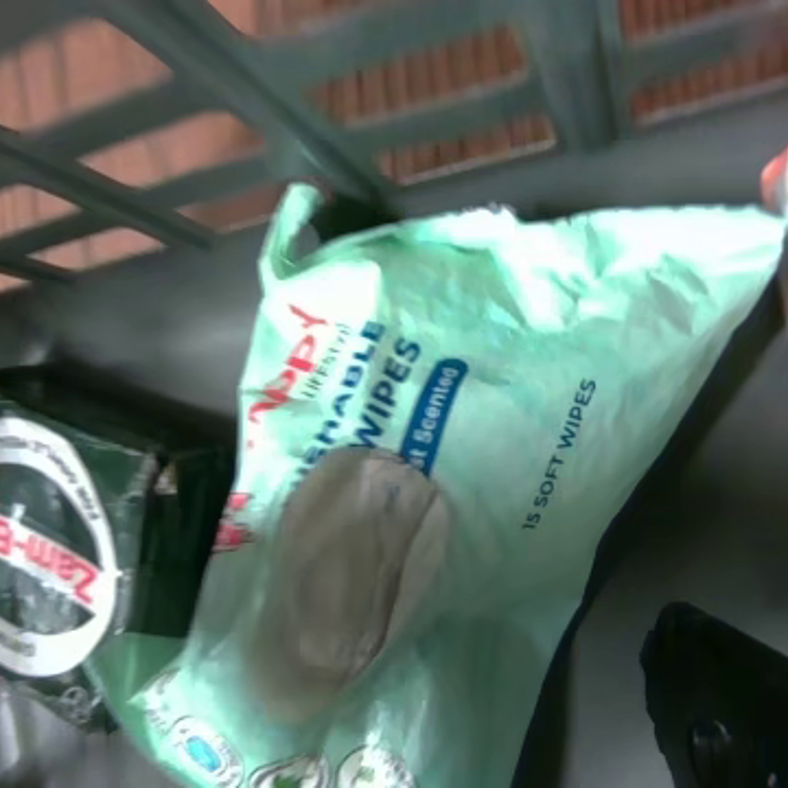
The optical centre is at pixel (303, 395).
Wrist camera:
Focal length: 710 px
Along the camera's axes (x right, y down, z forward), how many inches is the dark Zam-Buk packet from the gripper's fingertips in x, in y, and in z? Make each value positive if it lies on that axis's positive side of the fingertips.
(-1.8, -0.6, 1.9)
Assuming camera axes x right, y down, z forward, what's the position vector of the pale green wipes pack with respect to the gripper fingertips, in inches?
(1.1, -1.6, 0.3)
